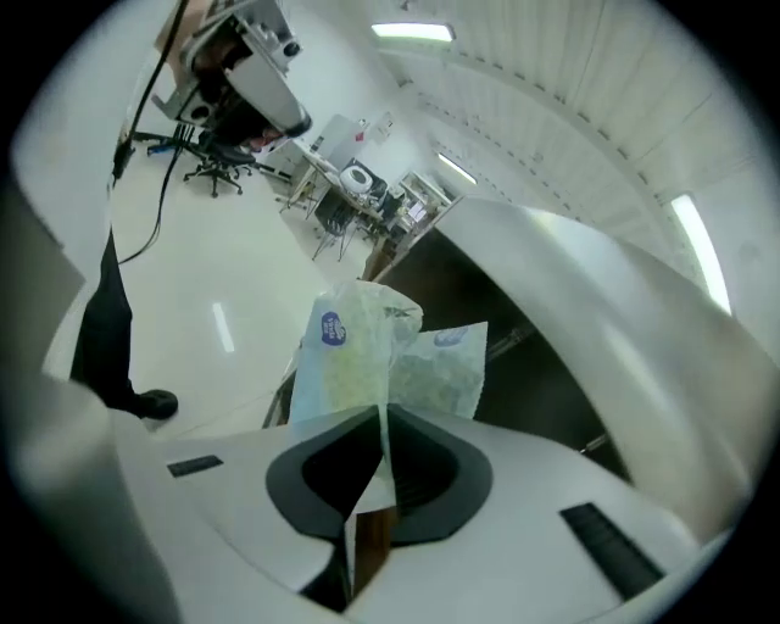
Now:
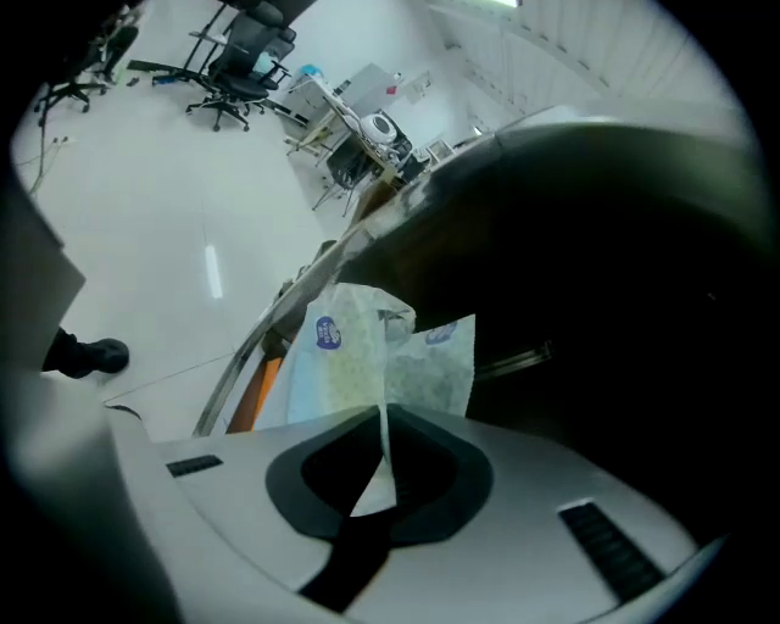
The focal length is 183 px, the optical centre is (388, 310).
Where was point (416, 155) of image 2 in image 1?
[391, 192]
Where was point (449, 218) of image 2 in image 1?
[422, 271]
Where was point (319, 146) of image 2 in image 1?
[307, 200]
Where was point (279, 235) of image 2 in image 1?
[288, 287]
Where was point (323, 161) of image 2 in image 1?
[312, 213]
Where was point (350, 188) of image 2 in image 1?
[340, 234]
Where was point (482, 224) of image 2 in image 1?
[440, 270]
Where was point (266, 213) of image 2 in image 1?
[273, 269]
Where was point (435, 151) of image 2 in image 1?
[408, 184]
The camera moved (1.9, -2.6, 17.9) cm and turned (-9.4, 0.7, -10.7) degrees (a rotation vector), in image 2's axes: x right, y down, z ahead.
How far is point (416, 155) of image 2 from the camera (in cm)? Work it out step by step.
In image 1: (391, 192)
Lens distortion: too large to triangulate
Depth by eye ≈ 241.6 cm
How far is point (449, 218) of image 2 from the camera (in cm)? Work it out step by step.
In image 1: (422, 271)
Lens distortion: too large to triangulate
Depth by eye ≈ 19.3 cm
